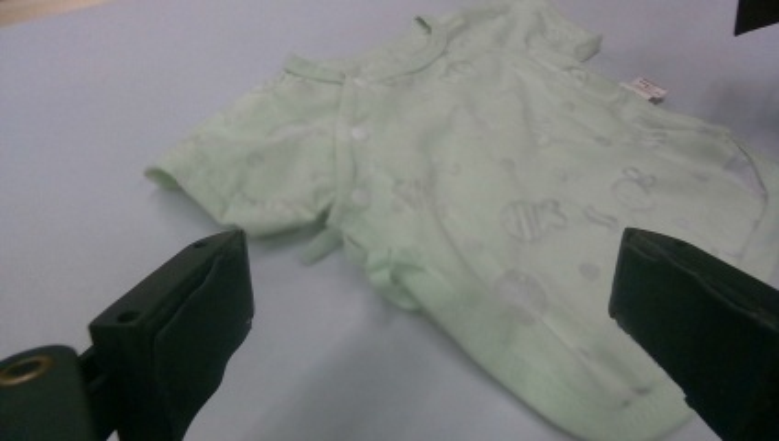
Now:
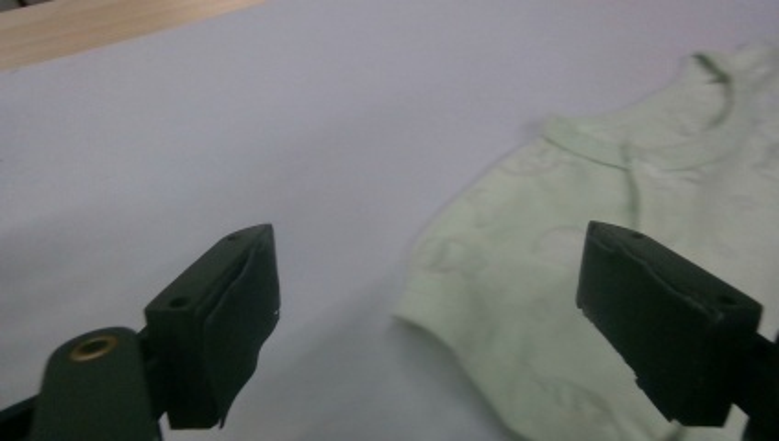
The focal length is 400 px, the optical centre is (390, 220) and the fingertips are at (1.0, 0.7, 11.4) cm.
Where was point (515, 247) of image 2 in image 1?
[252, 134]
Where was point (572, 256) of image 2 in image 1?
[292, 135]
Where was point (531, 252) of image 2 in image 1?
[266, 137]
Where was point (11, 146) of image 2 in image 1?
out of view
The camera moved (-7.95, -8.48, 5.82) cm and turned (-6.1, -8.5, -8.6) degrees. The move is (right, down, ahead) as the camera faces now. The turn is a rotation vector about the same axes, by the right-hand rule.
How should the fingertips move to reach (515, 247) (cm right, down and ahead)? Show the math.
Same point in image 1: (252, 134)
Lens distortion: small
Without the rotation = (252, 134) rotated by (6.1, 8.5, 8.6) degrees = (330, 77)
Parallax in x = 330 - 515 = -185 px
Pixels from centre = 330 - 390 = -60 px
Depth = (focal length * move right - pixels from centre * move ahead) / parallax = (400 * (-7.95) - (-60) * 5.82) / (-185) = (-3180 - (-349.2)) / (-185) = -2830.8 / (-185) = 15.3 cm
Right of the camera = (x - centre x) * depth / focal length = (515 - 390) * 15.3 / 400 = 4.8 cm
Down from the camera = (y - centre y) * depth / focal length = (247 - 220) * 15.3 / 400 = 1.0 cm
Offset = (right, down, depth) - fingertips = (4.8, 1.0, 15.3) - (1.0, 0.7, 11.4) = (3.8, 0.3, 3.9) cm
Between the fingers? no
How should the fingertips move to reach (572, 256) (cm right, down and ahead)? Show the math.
Same point in image 1: (292, 135)
Lens distortion: small
Without the rotation = (292, 135) rotated by (6.1, 8.5, 8.6) degrees = (368, 82)
Parallax in x = 368 - 572 = -204 px
Pixels from centre = 368 - 390 = -22 px
Depth = (focal length * move right - pixels from centre * move ahead) / parallax = (400 * (-7.95) - (-22) * 5.82) / (-204) = (-3180 - (-128.04)) / (-204) = -3051.96 / (-204) = 15.0 cm
Right of the camera = (x - centre x) * depth / focal length = (572 - 390) * 15.0 / 400 = 6.8 cm
Down from the camera = (y - centre y) * depth / focal length = (256 - 220) * 15.0 / 400 = 1.4 cm
Offset = (right, down, depth) - fingertips = (6.8, 1.4, 15.0) - (1.0, 0.7, 11.4) = (5.8, 0.7, 3.6) cm
Between the fingers? no
